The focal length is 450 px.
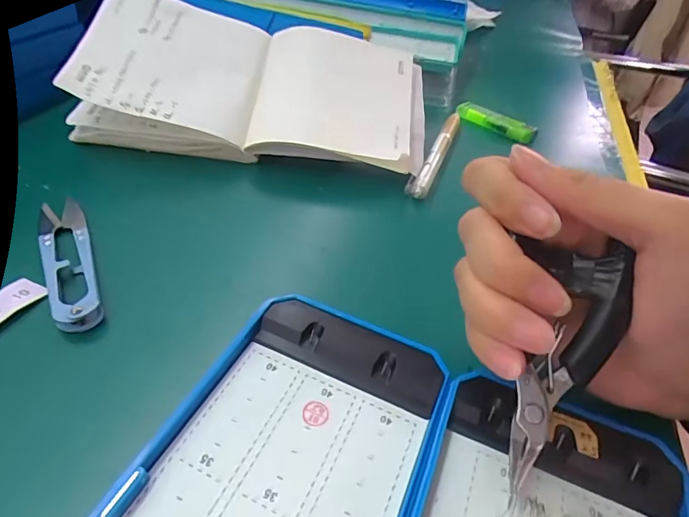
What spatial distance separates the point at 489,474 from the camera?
0.532 ft

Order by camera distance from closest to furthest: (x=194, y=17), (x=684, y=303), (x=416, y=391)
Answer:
(x=684, y=303) < (x=416, y=391) < (x=194, y=17)

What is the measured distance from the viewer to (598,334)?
15.7cm

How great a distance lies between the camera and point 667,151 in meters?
0.814

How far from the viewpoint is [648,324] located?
148 mm

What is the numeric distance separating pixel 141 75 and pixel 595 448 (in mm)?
330

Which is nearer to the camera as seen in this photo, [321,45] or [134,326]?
[134,326]

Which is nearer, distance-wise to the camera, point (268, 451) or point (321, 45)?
point (268, 451)

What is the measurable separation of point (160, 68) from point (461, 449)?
0.297m

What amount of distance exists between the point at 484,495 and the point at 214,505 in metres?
0.093

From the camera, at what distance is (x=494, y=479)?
16.1 centimetres

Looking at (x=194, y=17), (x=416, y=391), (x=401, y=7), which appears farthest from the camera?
(x=401, y=7)

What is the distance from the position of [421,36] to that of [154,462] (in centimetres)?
48.0

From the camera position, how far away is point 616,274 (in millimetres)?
157

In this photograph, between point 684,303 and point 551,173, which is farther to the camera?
point 551,173

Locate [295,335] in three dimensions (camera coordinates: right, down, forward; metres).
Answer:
(-0.021, 0.034, 0.195)

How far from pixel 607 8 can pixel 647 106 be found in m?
0.340

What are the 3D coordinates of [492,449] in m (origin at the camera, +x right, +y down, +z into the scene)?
(0.056, 0.072, 0.168)

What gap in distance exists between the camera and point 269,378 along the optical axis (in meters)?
0.183

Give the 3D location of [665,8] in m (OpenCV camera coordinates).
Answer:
(0.835, -0.650, 1.158)

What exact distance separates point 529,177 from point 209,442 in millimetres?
150

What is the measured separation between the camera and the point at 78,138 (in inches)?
12.18

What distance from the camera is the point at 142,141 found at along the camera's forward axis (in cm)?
30.7
